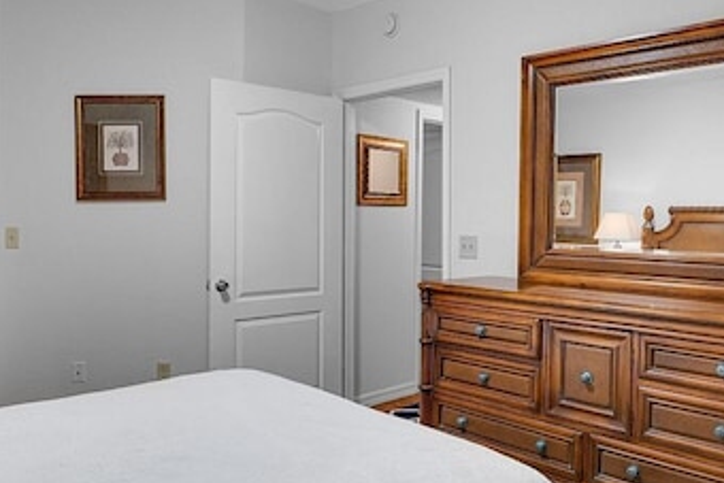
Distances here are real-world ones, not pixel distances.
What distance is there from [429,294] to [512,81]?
1095mm

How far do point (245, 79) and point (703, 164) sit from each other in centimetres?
247

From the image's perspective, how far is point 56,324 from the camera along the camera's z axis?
3.84m

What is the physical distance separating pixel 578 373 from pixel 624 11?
1487 mm

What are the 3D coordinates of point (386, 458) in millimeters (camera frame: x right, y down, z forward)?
(61, 489, 1487)

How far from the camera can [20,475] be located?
1476mm

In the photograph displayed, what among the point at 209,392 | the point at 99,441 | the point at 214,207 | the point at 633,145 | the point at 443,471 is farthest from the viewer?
the point at 214,207

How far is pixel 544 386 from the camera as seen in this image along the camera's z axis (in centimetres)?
232

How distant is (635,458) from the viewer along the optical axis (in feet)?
6.72

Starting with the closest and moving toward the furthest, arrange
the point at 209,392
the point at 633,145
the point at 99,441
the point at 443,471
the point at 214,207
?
the point at 443,471, the point at 99,441, the point at 209,392, the point at 633,145, the point at 214,207

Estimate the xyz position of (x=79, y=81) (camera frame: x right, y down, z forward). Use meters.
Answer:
(-1.53, -0.88, 3.83)

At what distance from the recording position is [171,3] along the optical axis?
3.79m

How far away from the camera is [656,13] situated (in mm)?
2492

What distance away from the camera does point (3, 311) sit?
150 inches

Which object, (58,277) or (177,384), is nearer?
(177,384)

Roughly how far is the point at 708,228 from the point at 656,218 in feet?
0.66

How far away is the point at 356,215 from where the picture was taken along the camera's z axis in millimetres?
4256

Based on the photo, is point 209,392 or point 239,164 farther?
point 239,164

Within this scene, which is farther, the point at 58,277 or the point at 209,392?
the point at 58,277

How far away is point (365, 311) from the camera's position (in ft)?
14.3

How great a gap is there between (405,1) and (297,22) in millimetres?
729

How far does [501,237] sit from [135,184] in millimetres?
2068

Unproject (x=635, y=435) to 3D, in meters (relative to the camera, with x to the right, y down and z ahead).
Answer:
(0.89, 0.63, 2.05)
